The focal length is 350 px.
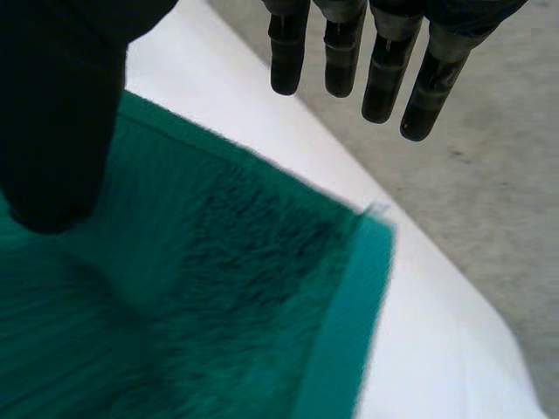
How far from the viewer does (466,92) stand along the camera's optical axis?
0.451m

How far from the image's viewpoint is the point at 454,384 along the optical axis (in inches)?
9.89

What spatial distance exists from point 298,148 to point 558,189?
342mm

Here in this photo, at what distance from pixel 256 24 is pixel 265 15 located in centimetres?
2.0

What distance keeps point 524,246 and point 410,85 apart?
10.55 inches

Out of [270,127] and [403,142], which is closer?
[270,127]

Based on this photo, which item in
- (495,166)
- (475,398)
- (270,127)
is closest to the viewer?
(475,398)

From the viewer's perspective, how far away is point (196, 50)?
1.196ft

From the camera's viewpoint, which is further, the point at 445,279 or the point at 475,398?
the point at 445,279

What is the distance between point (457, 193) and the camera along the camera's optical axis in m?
0.483

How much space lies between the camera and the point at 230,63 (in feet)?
1.373

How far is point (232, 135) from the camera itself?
11.09 inches

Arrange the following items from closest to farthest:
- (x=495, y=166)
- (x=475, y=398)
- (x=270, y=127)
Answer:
(x=475, y=398), (x=270, y=127), (x=495, y=166)

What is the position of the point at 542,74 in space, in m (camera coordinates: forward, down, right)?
(0.413, -0.160, 0.323)

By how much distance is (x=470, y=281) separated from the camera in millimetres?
502

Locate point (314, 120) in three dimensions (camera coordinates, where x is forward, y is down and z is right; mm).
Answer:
(523, -132, 57)

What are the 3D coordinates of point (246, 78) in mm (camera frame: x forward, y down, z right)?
(422, -158, -36)

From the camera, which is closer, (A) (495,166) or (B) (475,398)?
(B) (475,398)

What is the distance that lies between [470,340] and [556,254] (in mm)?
221

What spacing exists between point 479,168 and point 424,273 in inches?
7.49

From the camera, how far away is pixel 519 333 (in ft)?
1.604

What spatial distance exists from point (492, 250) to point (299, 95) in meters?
0.364

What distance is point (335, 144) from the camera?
0.514 m
